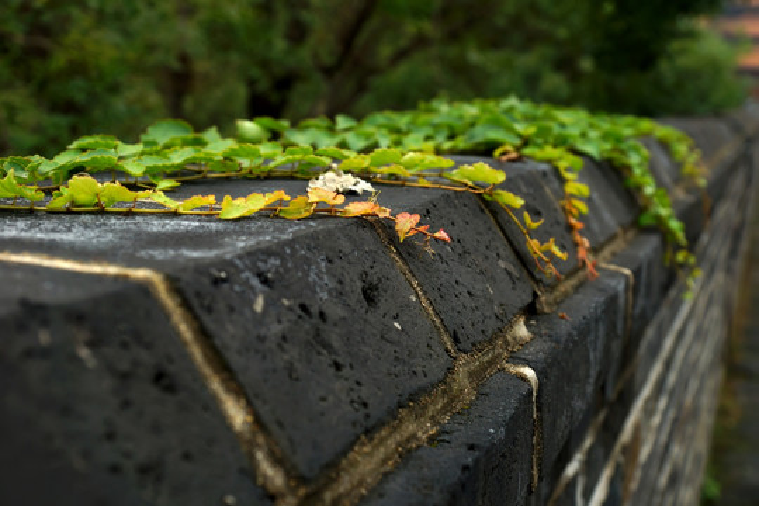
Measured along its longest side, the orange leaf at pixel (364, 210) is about 3 centimetres.
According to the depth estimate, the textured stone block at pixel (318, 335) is 58 centimetres from the camera.
